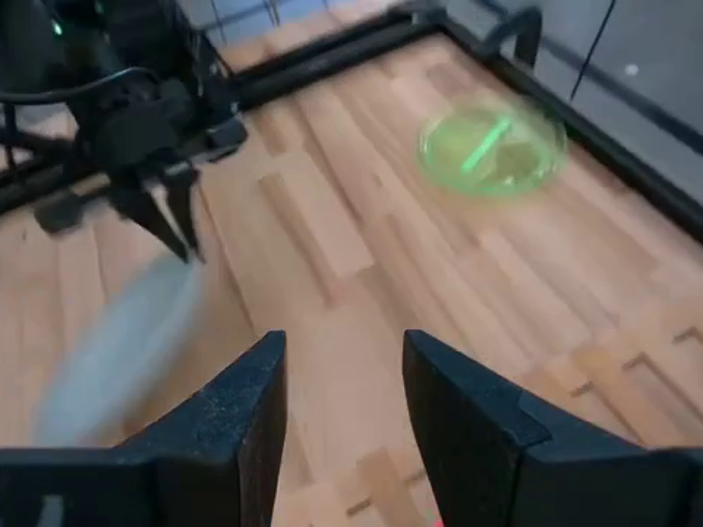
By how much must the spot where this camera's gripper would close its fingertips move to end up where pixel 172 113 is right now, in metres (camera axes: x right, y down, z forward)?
(-0.129, -0.127, 0.222)

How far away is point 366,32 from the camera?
68.9 centimetres

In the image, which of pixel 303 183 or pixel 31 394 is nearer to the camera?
pixel 31 394

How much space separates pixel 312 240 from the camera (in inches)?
19.59

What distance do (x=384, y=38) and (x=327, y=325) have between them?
1.453 feet

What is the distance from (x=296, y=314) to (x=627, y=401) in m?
0.291

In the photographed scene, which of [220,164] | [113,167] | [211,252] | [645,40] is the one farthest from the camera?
[645,40]

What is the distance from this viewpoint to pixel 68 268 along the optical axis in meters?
0.515

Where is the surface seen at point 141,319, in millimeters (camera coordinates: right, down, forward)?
(-174, 47, 377)

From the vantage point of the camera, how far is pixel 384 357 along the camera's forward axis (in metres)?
0.416

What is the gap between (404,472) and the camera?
20.4cm

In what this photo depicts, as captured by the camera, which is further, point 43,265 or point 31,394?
point 43,265

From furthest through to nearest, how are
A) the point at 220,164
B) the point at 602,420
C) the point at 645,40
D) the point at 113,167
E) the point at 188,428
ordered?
the point at 645,40 → the point at 220,164 → the point at 113,167 → the point at 602,420 → the point at 188,428

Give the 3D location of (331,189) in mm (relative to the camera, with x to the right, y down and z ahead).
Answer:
(-24, -83, 537)

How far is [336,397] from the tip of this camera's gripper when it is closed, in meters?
0.305

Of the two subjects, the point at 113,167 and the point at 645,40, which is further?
the point at 645,40

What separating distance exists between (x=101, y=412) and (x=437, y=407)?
0.981 feet

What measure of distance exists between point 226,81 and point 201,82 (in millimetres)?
57

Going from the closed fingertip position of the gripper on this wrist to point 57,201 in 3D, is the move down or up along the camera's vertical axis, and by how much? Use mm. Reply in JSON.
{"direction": "up", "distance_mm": 67}

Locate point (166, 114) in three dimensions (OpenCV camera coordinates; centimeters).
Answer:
(-13.1, -10.5, 32.5)

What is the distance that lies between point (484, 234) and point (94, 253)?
0.428m

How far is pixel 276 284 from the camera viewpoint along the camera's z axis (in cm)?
47.1

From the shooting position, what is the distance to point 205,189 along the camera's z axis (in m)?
0.563

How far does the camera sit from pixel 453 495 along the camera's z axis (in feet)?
0.267

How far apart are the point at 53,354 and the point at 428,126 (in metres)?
0.484

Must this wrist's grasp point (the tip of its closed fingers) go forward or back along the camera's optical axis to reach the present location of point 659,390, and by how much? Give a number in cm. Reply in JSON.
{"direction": "forward", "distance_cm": 10.5}

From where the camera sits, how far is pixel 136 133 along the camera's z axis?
0.324 meters
